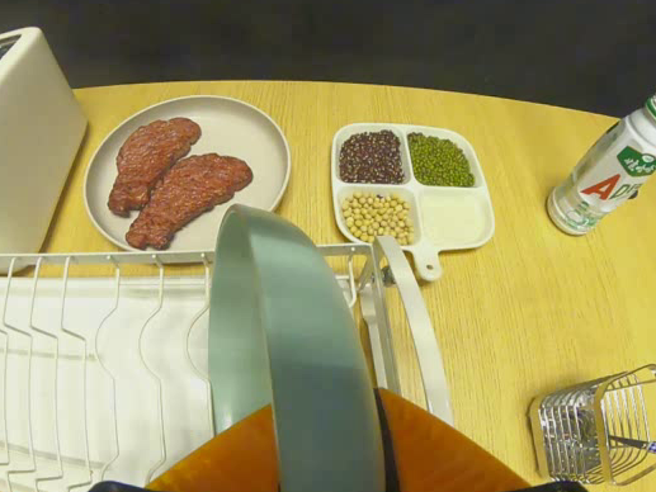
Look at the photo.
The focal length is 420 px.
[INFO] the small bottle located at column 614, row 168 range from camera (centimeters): 30.0
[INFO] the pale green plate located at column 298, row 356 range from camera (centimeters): 9.5
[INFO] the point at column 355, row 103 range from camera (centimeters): 46.4
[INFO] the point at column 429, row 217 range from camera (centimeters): 37.5
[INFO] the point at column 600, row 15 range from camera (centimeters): 44.0
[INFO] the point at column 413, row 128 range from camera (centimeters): 42.8
